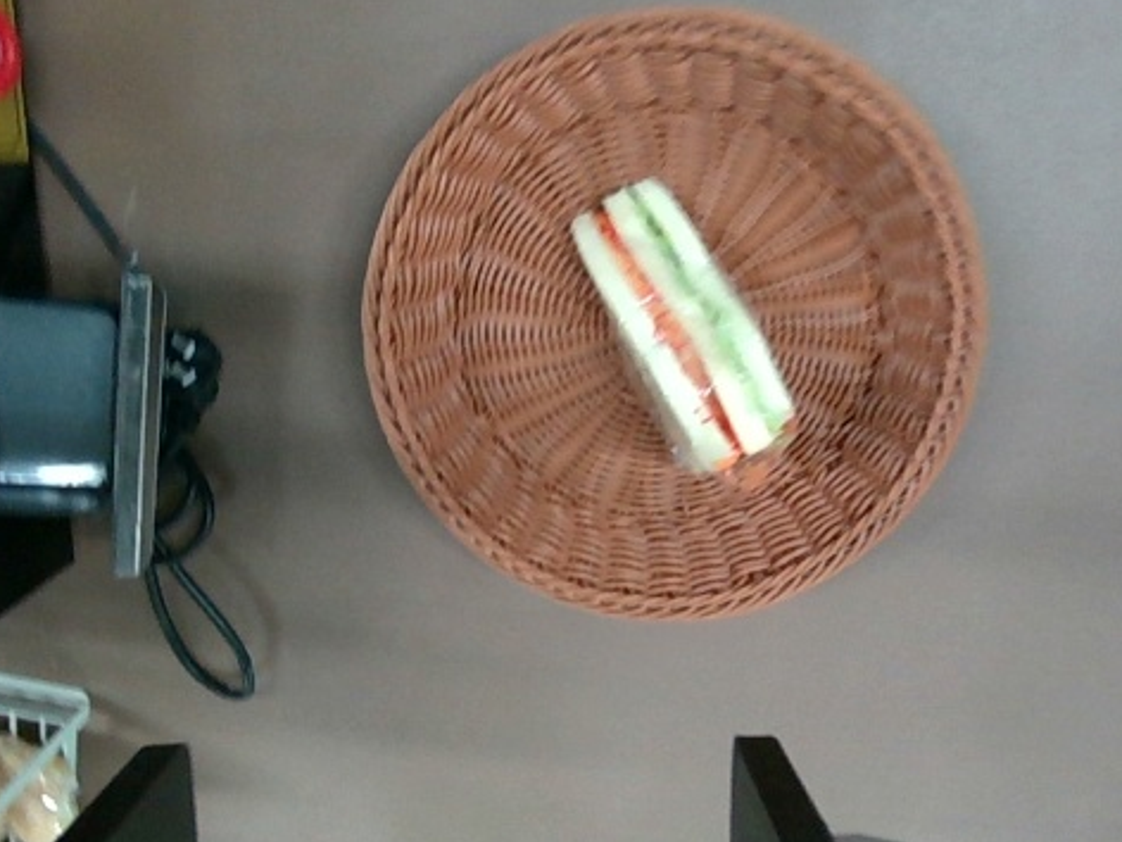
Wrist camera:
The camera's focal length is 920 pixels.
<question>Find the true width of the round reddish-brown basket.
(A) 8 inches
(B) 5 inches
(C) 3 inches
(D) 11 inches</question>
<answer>D</answer>
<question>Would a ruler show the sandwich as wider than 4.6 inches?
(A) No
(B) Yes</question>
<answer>A</answer>
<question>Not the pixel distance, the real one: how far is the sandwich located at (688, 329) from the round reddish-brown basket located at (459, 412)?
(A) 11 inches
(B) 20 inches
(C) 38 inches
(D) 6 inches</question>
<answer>D</answer>
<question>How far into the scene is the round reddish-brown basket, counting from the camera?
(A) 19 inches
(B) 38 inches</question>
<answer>A</answer>
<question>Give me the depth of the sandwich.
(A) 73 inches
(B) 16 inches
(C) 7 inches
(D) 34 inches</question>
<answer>B</answer>
